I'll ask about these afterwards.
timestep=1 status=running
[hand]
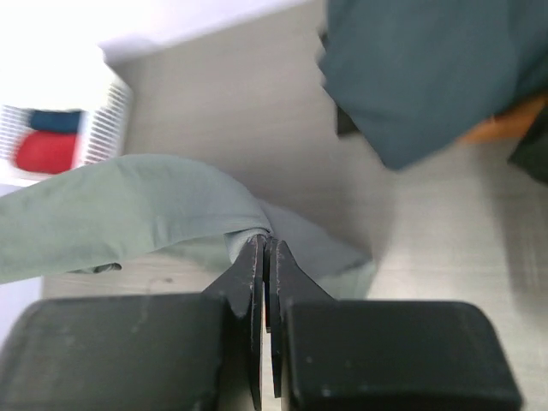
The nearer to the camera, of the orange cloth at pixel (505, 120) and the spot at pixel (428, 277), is the orange cloth at pixel (505, 120).
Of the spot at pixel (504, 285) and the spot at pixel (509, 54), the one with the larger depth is the spot at pixel (504, 285).
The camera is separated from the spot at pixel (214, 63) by 0.590 metres.
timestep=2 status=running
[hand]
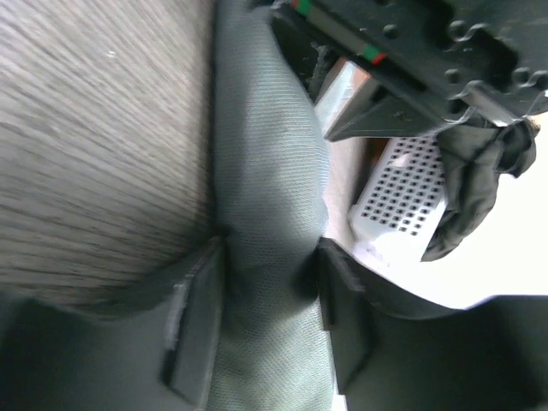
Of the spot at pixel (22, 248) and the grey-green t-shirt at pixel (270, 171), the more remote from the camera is the grey-green t-shirt at pixel (270, 171).
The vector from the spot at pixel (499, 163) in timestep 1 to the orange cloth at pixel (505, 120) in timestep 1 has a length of 0.060 metres.
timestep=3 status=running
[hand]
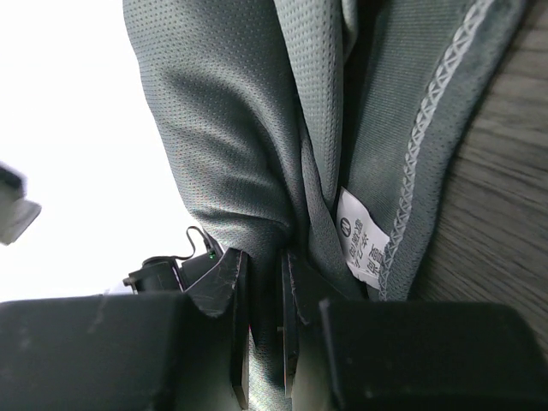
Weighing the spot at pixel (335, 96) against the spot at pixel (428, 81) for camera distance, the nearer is the spot at pixel (428, 81).
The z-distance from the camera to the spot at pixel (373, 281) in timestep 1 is 0.435 metres.
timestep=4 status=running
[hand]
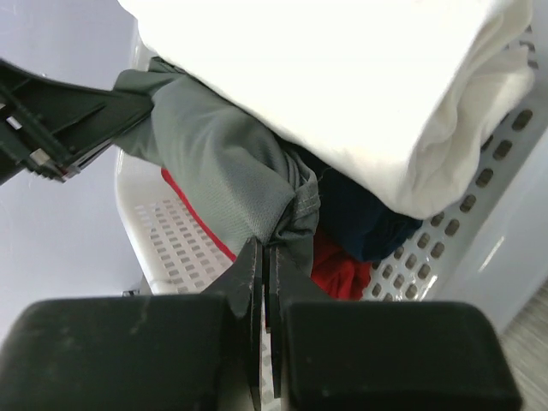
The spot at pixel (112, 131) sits 0.262 metres from the camera.
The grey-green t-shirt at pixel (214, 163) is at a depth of 0.149 metres.
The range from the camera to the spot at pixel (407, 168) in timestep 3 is 0.080 metres.
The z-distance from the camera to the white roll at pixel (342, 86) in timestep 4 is 0.129 metres.
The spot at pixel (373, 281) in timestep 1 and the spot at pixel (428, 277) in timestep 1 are 0.066 metres apart.
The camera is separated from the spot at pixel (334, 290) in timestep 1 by 0.428 metres.
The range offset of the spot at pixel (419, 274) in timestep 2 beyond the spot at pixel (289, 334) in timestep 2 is 0.486 metres.
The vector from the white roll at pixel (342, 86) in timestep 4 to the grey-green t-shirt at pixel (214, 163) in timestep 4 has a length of 0.063 metres.
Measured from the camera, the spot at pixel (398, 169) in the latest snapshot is 0.118 metres away.
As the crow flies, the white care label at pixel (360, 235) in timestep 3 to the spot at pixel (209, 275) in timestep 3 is 0.049 metres.
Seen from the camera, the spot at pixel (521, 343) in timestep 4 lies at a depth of 0.163 metres.
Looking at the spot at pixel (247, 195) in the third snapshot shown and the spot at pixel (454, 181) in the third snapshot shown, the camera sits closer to the spot at pixel (454, 181) in the third snapshot shown.
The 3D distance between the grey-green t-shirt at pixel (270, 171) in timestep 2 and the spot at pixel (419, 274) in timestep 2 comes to 0.584 metres.
